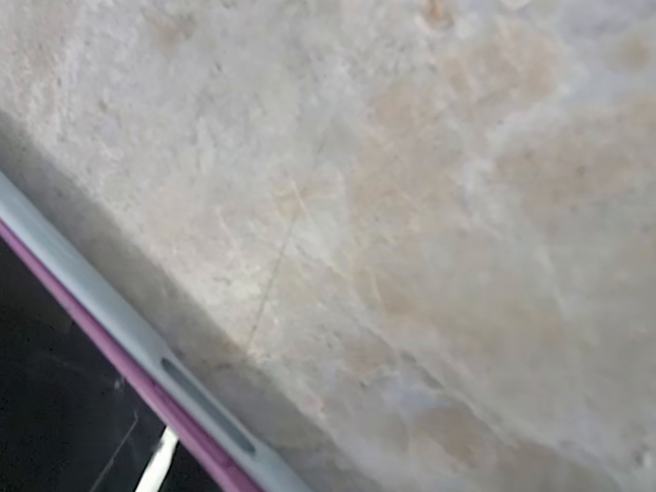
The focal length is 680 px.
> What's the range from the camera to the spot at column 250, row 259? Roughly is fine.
Estimated at 117mm.
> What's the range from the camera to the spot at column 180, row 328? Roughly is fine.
Estimated at 122mm.
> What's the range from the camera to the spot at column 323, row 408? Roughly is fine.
Estimated at 117mm.
